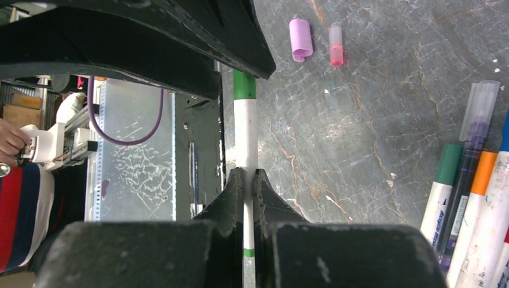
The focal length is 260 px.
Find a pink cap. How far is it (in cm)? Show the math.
Pixel: (299, 25)
Opposite edges: (298, 18), (304, 61)
Size in pixels = sqrt((304 - 298)^2 + (61 - 18)^2) = 43 px
Real size ≈ 4.5 cm
Depth = focal length * real size / size in pixels = 260 * 4.5 / 43 = 27.2 cm
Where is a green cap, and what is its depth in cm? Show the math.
Pixel: (451, 151)
Opposite edges: (443, 183), (453, 144)
Size in pixels = sqrt((453 - 443)^2 + (183 - 144)^2) = 40 px
Real size ≈ 3.0 cm
Depth = focal length * real size / size in pixels = 260 * 3.0 / 40 = 19.5 cm
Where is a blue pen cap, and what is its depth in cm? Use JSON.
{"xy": [504, 145], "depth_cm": 16.7}
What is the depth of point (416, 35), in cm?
22.2
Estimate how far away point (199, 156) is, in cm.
40.5
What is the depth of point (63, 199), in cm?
91.8
